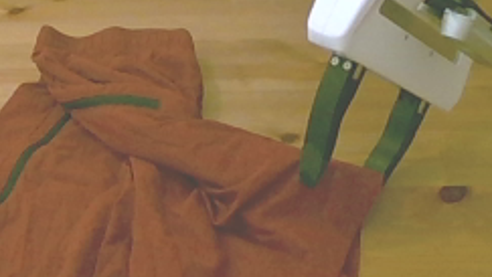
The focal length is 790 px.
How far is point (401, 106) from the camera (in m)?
0.668
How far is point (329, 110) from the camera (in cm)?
60.0
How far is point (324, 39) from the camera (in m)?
0.572
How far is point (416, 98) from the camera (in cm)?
66.2
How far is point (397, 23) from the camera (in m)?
0.600
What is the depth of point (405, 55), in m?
0.618
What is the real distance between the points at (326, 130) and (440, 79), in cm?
12.9
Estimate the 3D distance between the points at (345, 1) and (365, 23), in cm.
2.2
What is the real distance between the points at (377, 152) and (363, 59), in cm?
12.1
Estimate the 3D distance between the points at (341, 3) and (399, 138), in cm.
15.7
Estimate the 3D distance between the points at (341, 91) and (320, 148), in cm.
4.6
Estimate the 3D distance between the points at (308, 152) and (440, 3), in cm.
15.5
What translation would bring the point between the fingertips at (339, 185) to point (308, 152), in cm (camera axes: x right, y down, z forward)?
-2.9, -3.1, -3.1
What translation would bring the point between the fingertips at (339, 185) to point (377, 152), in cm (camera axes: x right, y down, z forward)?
3.8, -2.2, 3.1
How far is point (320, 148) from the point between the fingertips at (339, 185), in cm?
5.6
